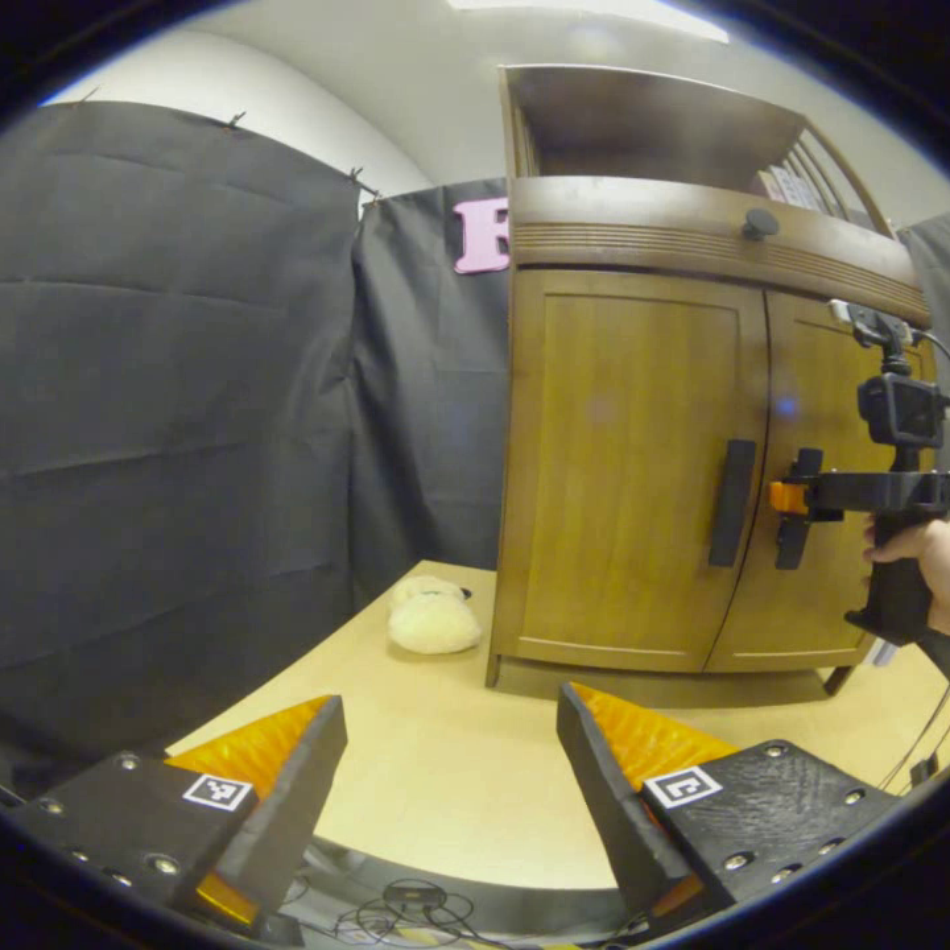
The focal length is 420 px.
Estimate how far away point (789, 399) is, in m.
0.370
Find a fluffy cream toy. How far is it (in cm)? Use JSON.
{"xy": [434, 623], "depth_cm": 71.2}
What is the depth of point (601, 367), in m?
0.463
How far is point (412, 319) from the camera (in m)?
1.358
